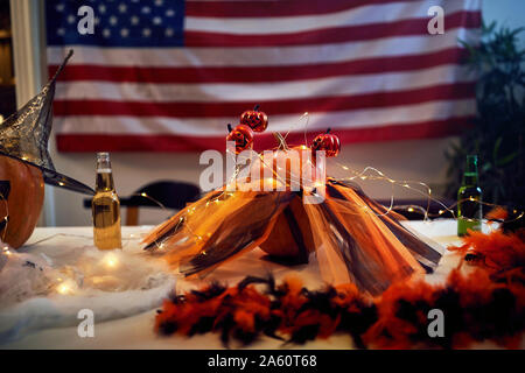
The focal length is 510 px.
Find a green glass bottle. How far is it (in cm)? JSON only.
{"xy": [469, 199], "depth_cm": 144.2}
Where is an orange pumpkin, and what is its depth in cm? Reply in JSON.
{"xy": [294, 213], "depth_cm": 111.0}
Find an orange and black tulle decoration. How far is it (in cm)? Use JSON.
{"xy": [296, 233], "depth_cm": 112.7}
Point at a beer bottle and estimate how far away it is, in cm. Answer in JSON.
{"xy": [105, 206], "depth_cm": 128.2}
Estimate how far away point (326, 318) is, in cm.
85.7
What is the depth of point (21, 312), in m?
0.860
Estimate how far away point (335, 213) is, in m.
1.064
